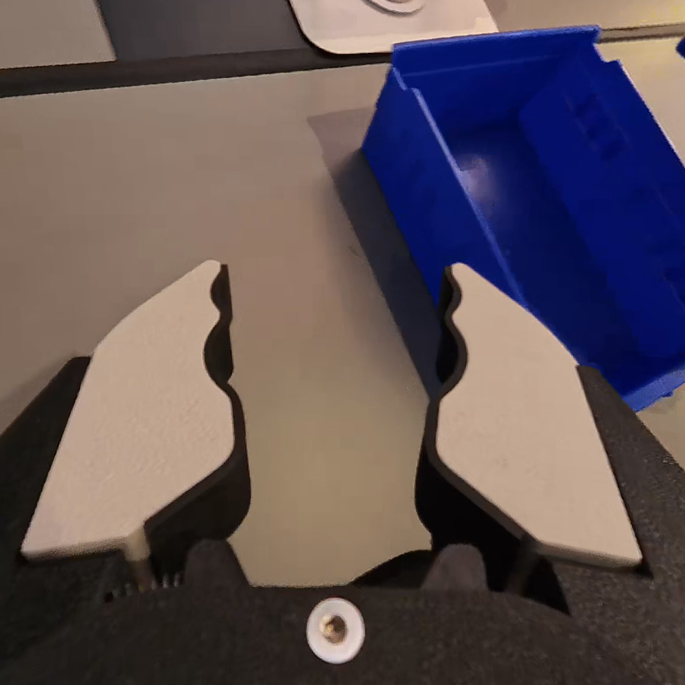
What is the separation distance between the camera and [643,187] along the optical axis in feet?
1.279

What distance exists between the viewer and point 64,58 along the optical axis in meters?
0.331

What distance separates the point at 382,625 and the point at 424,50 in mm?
352

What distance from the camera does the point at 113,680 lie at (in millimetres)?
49

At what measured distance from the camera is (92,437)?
76 mm

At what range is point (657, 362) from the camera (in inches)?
16.21

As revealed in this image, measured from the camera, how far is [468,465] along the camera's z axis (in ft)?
0.243

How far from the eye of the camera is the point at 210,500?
7.1 cm

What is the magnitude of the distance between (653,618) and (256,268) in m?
0.313

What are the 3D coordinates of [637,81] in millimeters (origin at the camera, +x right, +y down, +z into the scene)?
(355, -317, 544)

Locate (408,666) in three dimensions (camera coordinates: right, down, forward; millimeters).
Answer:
(7, 31, 50)

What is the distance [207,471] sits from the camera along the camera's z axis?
0.072m

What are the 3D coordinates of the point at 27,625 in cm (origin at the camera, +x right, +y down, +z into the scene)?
(-3.5, 3.0, 5.6)

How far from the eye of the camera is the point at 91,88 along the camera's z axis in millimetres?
333
